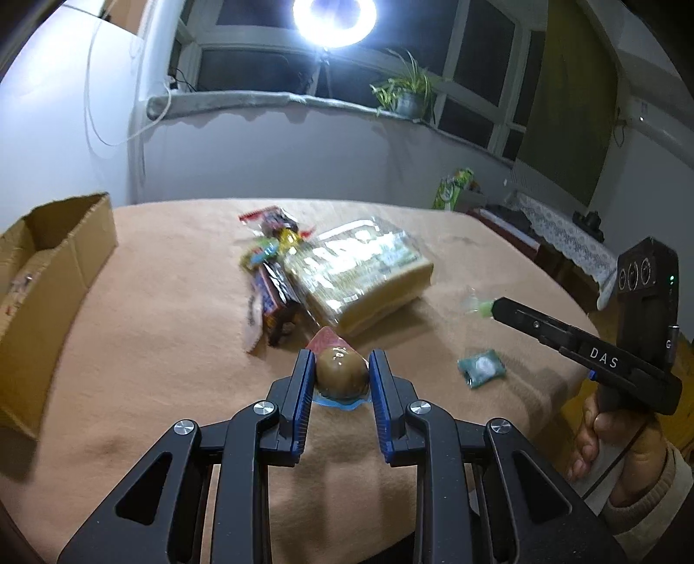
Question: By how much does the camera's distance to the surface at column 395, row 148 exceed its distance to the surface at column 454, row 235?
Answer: 40cm

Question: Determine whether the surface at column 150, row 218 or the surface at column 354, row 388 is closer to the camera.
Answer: The surface at column 354, row 388

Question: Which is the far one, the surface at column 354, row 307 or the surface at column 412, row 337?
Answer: The surface at column 412, row 337

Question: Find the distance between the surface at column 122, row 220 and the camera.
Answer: 27cm

